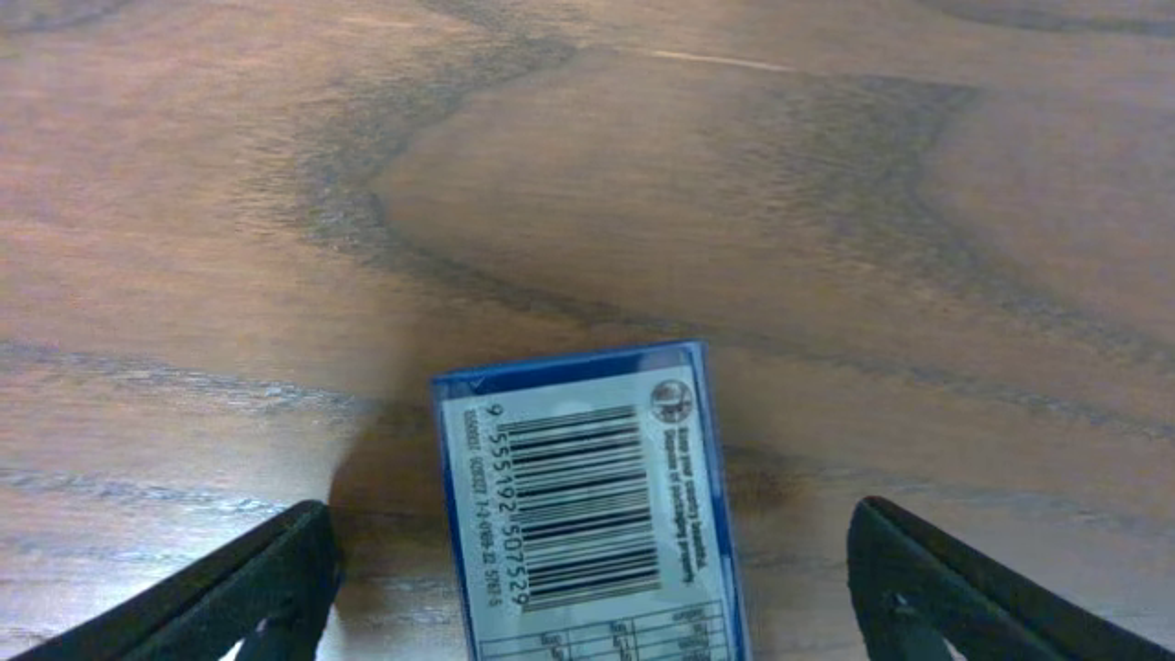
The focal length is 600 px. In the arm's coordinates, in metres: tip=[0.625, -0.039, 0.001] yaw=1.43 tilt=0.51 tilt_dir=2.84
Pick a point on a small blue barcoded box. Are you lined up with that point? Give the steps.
Small blue barcoded box: pixel (590, 496)
Going straight down, the gripper lands at: (580, 546)
Error right in the picture ≈ -0.001 m
Error up in the picture ≈ 0.011 m
Picture right, in the arm's axes = (cos(yaw), sin(yaw)) = (cos(1.43), sin(1.43)) = (0.140, 0.990)
Picture up, in the arm's axes = (-sin(yaw), cos(yaw)) = (-0.990, 0.140)
Move = error right × picture right + error up × picture up = -0.001 × (0.140, 0.990) + 0.011 × (-0.990, 0.140) = (-0.011, 0.001) m
Goal = tip + move = (0.625, -0.039) + (-0.011, 0.001) = (0.614, -0.038) m
Distance to move = √((-0.011)² + 0.001²) = 0.011 m
Lined up (within 0.02 m)? 0.011 < 0.02, so yes
